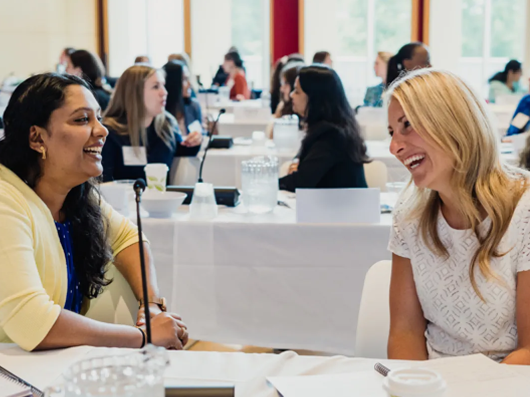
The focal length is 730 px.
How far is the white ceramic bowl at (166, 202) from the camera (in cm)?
274.4
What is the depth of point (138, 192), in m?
1.05
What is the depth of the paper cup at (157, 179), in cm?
280.5
